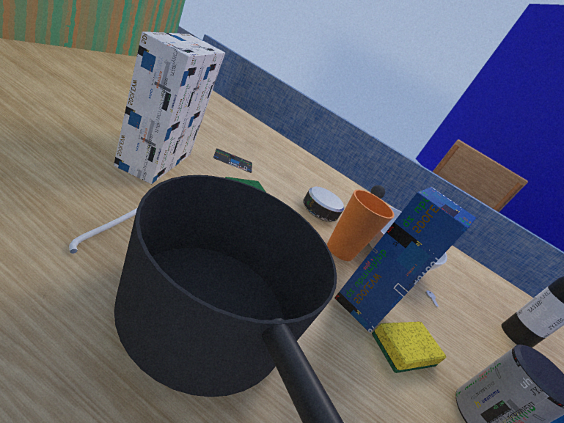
Operator: Find the real distance, not the image one, between the box at <403, 256> and the can at <516, 394>.
Robot: 18.9 centimetres
Operator: Report the point-to-point distance between the spot at pixel <138, 256> and the pot at <231, 273>.
Robot: 18.4 centimetres
Operator: how far past the spot at pixel <138, 256> is the box at <403, 256>, depth-wise
Robot: 15.7 centimetres
Operator: In this picture, how far from the camera is the pot at <231, 273>?
Robot: 42.5 centimetres
Operator: The spot at pixel <223, 231> further away than the spot at pixel <94, 398>?
Robot: yes
